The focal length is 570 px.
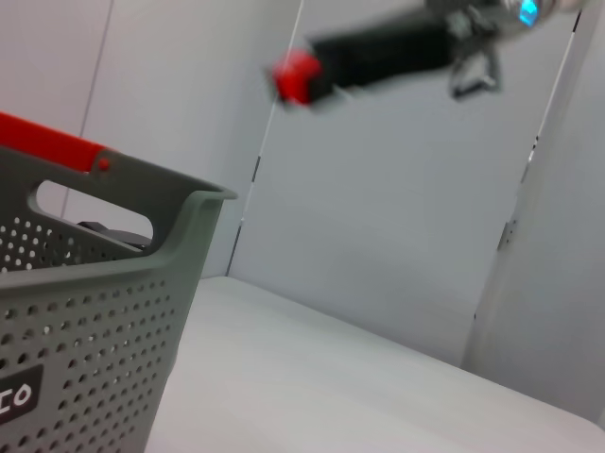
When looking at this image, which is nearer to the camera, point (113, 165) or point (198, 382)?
point (113, 165)

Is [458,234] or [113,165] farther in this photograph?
[458,234]

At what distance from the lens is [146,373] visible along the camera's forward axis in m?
0.333

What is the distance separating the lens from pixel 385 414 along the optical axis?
23.40 inches

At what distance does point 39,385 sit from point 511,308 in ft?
2.404

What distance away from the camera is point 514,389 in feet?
2.775

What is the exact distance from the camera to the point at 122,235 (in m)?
0.488

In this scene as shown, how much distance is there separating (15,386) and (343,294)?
0.706m

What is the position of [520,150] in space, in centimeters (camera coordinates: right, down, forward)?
(32.0, -11.4, 83.0)

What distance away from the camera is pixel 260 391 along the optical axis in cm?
56.3

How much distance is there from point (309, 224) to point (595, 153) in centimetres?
42.1

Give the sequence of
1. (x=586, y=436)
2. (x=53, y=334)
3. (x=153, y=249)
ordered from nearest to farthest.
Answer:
(x=53, y=334) → (x=153, y=249) → (x=586, y=436)

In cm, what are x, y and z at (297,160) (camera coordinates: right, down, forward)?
(0.1, -11.2, 92.7)

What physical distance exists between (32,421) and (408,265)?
0.693 m

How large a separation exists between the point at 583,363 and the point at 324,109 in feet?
1.742

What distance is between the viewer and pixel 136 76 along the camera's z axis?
62.8 centimetres

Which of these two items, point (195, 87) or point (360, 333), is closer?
point (195, 87)

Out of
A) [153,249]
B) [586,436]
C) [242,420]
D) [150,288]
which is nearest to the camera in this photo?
[150,288]

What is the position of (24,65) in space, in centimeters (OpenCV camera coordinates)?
(-23.4, -14.2, 50.0)

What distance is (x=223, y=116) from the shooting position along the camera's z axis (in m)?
0.810

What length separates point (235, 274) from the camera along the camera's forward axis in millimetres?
965

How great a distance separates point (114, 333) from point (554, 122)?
0.728 m

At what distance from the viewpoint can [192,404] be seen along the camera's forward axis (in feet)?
1.640
